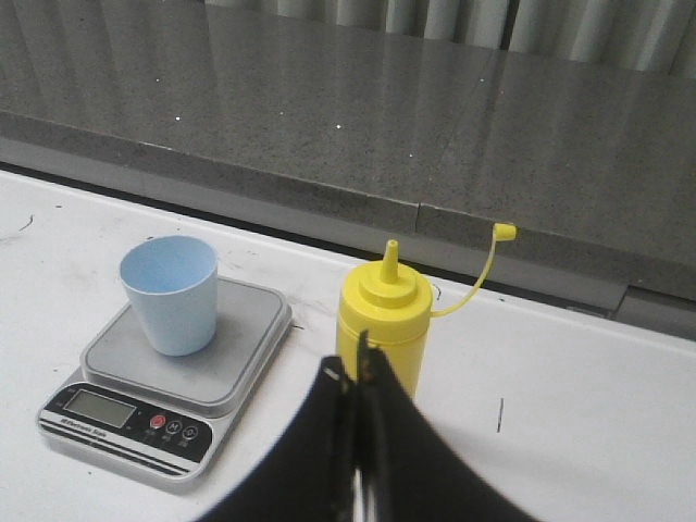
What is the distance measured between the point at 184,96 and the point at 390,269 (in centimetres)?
54.1

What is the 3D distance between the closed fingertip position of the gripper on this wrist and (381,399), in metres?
0.026

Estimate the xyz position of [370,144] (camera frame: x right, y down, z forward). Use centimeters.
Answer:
(3.2, -13.3, 68.0)

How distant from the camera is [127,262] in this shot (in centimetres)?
42.8

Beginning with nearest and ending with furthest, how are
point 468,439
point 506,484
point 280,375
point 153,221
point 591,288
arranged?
point 506,484 → point 468,439 → point 280,375 → point 591,288 → point 153,221

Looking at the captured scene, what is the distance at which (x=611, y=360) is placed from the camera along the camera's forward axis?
0.533 metres

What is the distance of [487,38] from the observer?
1.054m

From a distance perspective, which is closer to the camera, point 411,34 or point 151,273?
point 151,273

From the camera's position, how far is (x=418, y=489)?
0.067 metres

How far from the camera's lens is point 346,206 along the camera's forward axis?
1.964 feet

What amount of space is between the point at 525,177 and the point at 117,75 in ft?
2.013

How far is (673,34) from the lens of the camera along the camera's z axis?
37.56 inches

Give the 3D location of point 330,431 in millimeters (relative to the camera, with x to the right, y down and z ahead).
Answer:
(-2, 28, 82)

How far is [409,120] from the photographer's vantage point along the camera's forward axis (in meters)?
0.747

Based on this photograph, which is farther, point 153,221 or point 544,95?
point 544,95

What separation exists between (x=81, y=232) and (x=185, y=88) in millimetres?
266

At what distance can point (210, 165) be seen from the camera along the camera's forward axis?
63.3cm

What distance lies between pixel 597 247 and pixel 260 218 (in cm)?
38.0

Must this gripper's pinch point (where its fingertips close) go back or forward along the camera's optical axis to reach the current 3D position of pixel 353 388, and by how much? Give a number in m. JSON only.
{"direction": "back", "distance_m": 0.020}

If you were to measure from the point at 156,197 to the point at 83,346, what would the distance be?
250 mm

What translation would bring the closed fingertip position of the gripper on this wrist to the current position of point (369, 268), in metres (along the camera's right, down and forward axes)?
(0.014, -0.019, 0.248)

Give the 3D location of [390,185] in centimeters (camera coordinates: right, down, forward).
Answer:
(5.1, -7.1, 59.8)

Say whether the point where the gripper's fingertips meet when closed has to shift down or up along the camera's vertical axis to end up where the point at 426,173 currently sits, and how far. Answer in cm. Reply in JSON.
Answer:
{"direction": "up", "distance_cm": 12.0}

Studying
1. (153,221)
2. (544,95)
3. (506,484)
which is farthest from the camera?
(544,95)

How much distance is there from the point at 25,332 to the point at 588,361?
0.549m

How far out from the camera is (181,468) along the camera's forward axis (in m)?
0.395

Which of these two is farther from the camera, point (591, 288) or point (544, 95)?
point (544, 95)
